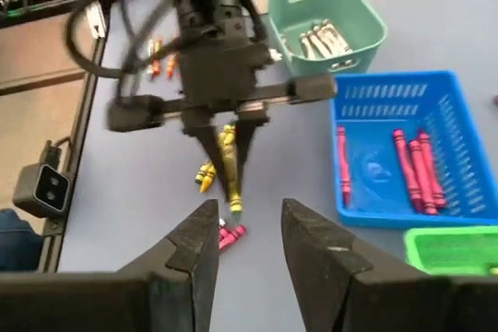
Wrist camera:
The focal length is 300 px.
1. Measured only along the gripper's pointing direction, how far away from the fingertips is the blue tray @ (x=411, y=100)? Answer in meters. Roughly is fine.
0.21 m.
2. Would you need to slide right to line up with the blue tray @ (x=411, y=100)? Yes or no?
Yes.
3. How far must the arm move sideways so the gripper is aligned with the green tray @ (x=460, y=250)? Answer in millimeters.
170 mm to the right.
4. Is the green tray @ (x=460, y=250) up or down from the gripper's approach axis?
Down.
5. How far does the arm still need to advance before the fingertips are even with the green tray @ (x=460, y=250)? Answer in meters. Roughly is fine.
0.09 m.
